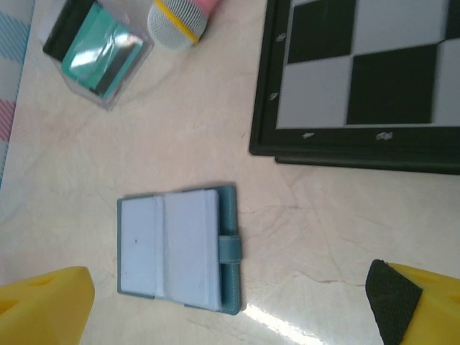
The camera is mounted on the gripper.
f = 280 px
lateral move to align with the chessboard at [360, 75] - 7 centimeters to the right.
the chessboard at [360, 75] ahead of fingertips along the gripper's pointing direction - 9 centimeters.
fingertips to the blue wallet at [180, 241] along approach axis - 13 centimeters.
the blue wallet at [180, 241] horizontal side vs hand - Left.
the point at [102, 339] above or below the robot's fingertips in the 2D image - Below.
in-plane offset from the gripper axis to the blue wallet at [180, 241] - 4 centimeters to the left, then 9 centimeters down.
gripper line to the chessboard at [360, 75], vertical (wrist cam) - 5 centimeters up.
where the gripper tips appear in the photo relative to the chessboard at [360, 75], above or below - Below.
